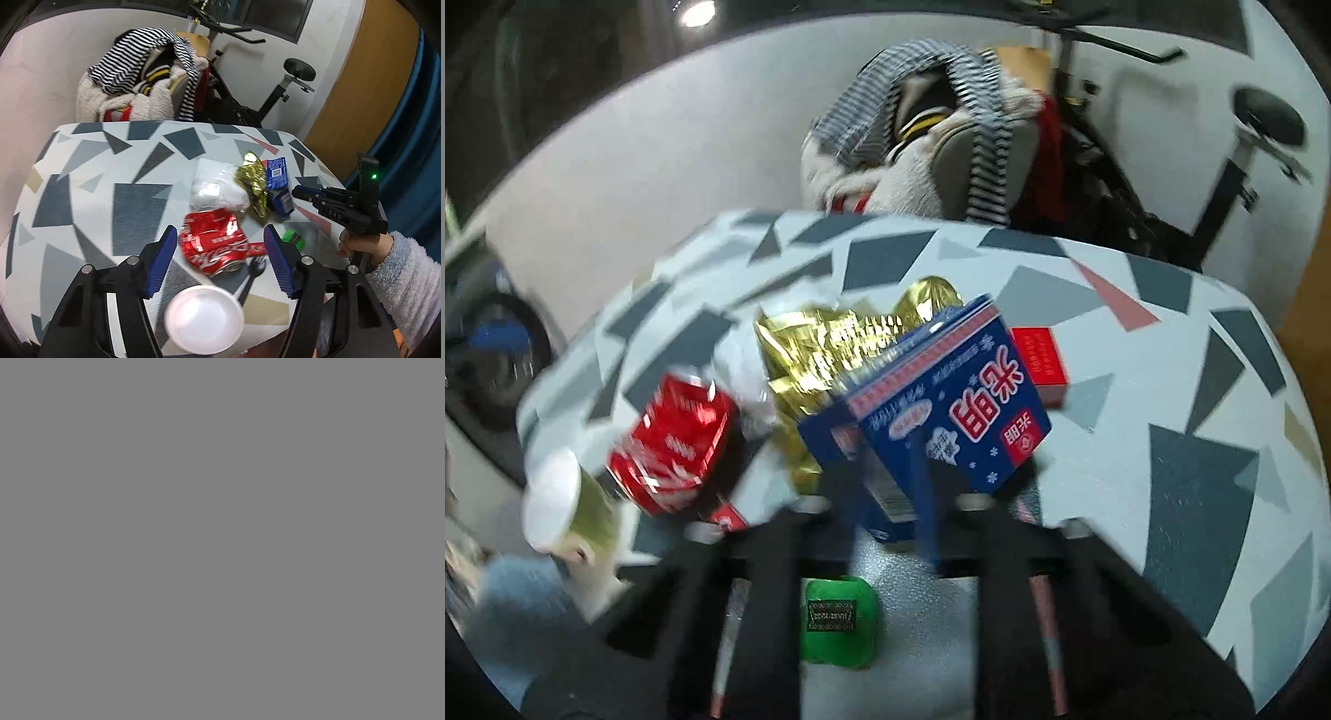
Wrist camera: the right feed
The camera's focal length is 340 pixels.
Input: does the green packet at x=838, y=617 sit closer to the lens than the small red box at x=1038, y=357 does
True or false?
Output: True.
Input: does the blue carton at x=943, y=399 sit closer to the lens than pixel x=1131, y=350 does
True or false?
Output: True.
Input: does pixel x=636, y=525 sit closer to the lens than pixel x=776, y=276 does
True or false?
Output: True.
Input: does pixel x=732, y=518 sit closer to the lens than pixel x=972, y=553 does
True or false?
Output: False.
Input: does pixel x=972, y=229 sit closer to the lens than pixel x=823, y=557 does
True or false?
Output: False.
